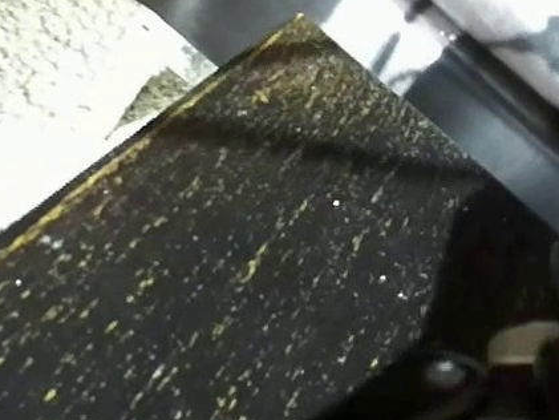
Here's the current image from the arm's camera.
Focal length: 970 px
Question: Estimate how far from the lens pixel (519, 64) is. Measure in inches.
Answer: 26.2 inches.

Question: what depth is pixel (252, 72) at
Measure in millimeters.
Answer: 291 millimeters.

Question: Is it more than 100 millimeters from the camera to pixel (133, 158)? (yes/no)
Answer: Yes.

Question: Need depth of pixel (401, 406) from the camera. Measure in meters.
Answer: 0.114 meters.

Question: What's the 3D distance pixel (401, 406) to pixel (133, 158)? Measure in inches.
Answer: 5.6 inches.

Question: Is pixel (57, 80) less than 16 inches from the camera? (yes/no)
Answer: No.

